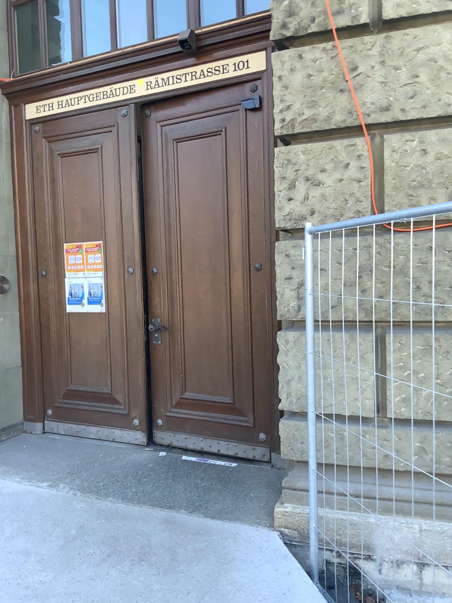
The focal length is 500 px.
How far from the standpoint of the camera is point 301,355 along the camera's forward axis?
2754 mm

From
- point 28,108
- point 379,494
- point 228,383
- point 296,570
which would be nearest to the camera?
point 296,570

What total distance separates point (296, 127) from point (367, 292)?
3.14ft

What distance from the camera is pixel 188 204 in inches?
155

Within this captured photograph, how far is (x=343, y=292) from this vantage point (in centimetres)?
263

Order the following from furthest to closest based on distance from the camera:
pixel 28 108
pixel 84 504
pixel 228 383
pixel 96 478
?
pixel 28 108 → pixel 228 383 → pixel 96 478 → pixel 84 504

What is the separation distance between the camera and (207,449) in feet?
12.8

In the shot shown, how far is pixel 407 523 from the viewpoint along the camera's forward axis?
251 cm

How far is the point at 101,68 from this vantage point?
410 centimetres

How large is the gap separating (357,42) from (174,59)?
5.56 ft

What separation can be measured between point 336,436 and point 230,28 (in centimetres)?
284

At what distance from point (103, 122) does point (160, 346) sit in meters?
1.93

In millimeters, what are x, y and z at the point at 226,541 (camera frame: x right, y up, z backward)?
(5, -1321, -2674)

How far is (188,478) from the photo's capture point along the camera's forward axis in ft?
11.3

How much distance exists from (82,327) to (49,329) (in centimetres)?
37

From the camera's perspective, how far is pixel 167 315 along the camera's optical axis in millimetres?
4094

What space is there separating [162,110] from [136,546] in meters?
3.09

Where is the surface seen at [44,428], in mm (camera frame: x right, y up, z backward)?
(-1631, -1210, -4516)

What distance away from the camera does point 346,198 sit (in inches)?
104

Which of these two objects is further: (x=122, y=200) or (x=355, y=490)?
(x=122, y=200)

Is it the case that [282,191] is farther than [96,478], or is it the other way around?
[96,478]

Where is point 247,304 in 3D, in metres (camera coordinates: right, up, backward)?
(0.17, -0.07, -3.72)
